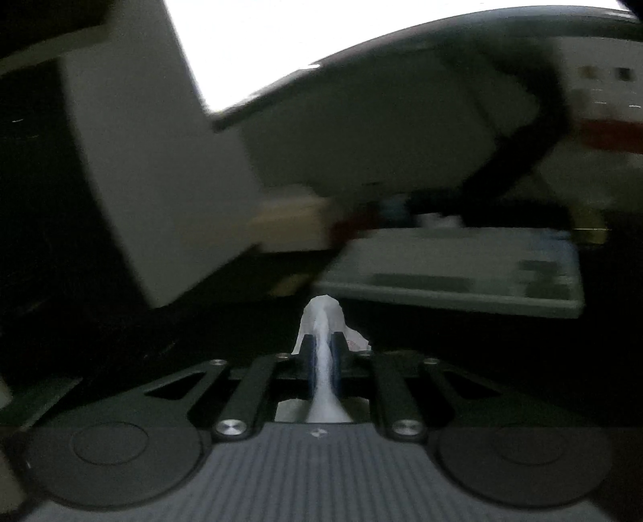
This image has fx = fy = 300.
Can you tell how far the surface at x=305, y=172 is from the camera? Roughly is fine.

About 66cm

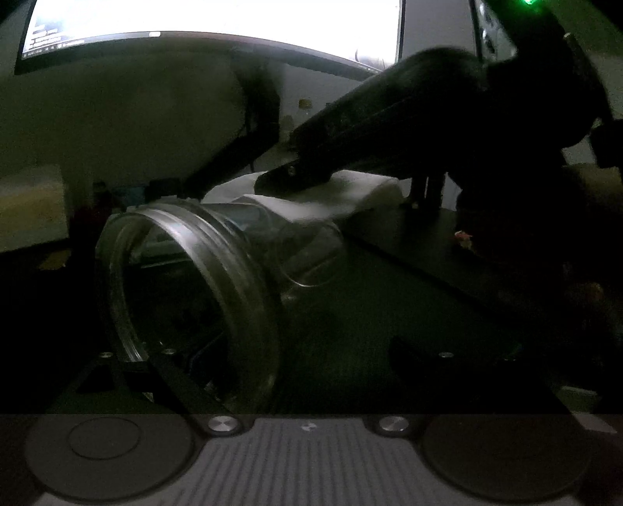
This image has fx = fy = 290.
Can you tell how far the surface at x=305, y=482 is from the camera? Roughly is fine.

About 4cm

